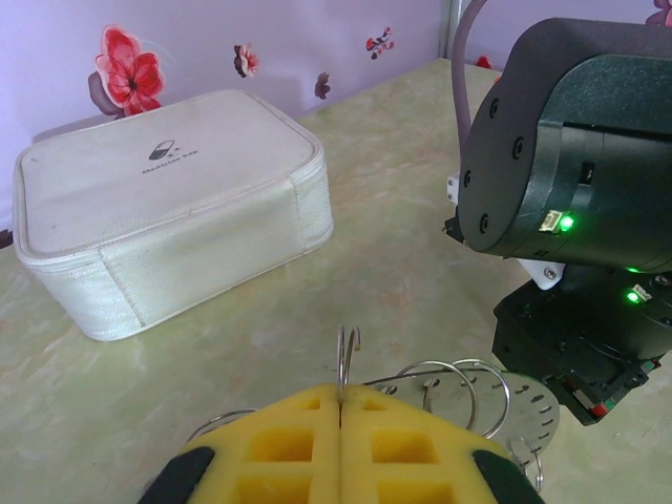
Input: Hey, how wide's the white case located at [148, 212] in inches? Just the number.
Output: 9.5
